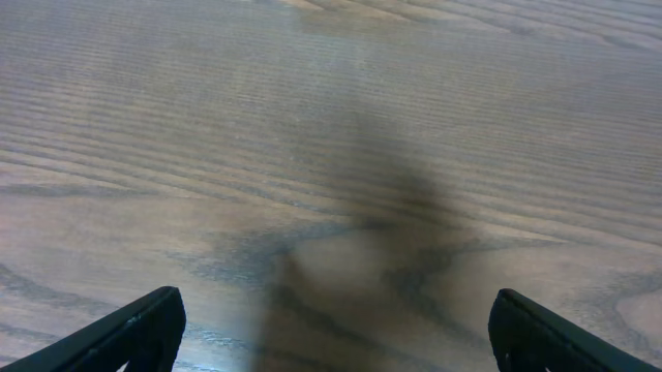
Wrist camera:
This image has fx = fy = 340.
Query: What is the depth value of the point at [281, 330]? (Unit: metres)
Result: 0.176 metres
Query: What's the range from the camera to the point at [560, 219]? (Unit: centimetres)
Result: 20.9 centimetres
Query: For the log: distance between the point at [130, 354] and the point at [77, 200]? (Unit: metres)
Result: 0.169 metres
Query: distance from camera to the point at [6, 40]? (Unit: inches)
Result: 9.8 inches
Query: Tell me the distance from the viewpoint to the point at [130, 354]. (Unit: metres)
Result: 0.074 metres
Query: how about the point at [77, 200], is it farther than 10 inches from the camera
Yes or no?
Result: no
